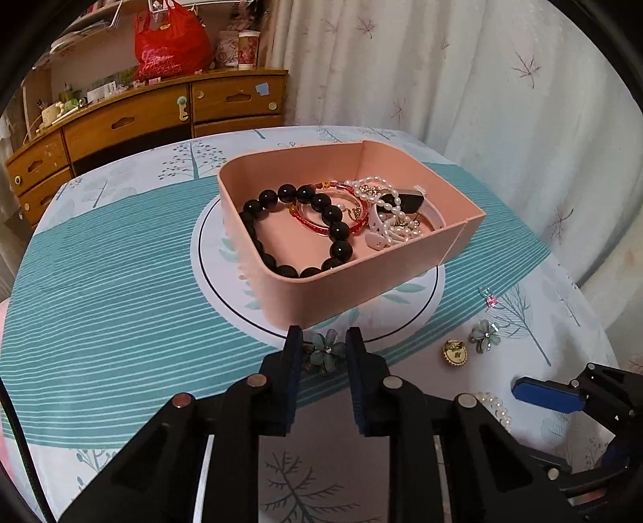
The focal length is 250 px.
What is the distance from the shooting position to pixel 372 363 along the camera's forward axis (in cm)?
9.0

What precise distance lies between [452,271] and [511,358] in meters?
0.09

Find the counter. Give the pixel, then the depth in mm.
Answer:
(120, 290), 128 mm

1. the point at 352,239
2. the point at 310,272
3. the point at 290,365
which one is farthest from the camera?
the point at 352,239

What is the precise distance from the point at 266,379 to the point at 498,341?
16.1 cm

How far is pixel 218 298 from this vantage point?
139mm

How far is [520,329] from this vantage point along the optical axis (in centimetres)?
15.3

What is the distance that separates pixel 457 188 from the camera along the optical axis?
0.994 ft

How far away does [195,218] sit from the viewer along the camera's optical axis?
0.593 ft

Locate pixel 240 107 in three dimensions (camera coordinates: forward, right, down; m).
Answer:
(0.691, -0.280, -0.579)

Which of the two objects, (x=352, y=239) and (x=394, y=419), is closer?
(x=394, y=419)

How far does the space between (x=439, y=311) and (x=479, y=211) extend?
9.1 centimetres

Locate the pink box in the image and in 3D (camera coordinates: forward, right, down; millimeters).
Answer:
(361, 281), at (127, 22, 5)

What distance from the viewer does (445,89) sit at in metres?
0.35

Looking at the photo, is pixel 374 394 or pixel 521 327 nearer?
pixel 374 394

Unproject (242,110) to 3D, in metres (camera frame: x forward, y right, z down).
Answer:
(0.705, -0.273, -0.570)

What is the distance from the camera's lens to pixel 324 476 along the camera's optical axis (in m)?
0.09

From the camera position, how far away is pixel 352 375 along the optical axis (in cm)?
9.1

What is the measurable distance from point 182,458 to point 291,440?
6.2 centimetres
